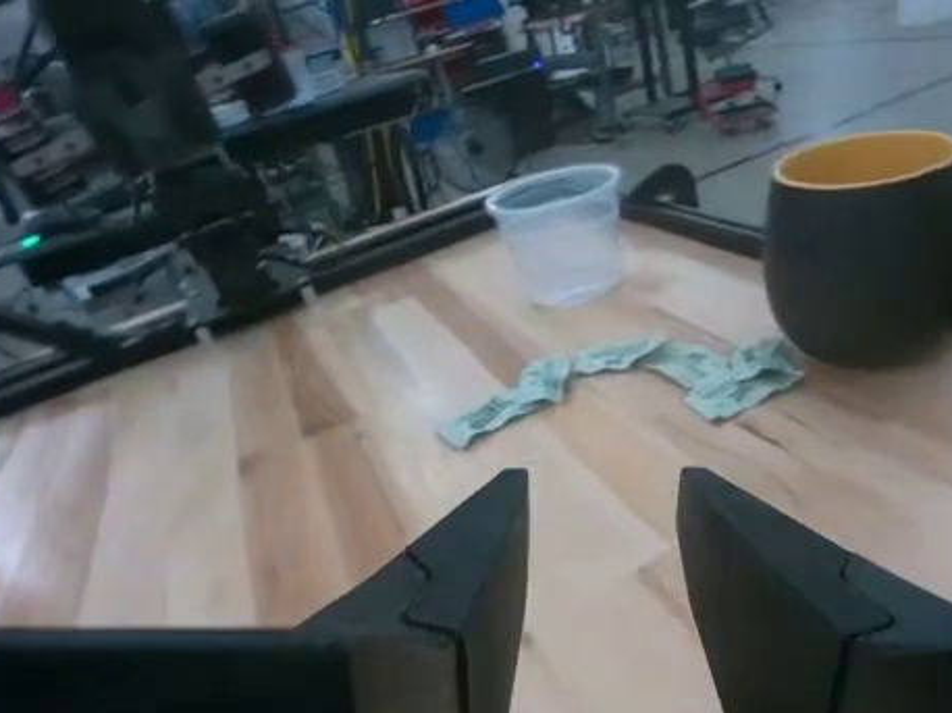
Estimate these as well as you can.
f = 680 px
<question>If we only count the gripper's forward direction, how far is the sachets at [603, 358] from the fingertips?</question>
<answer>The sachets at [603, 358] are 321 mm ahead.</answer>
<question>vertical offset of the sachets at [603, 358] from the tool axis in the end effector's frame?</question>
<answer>You'd move 88 mm down.</answer>
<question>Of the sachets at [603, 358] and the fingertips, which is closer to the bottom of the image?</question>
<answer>The fingertips are nearer the bottom of the image than the sachets at [603, 358].</answer>
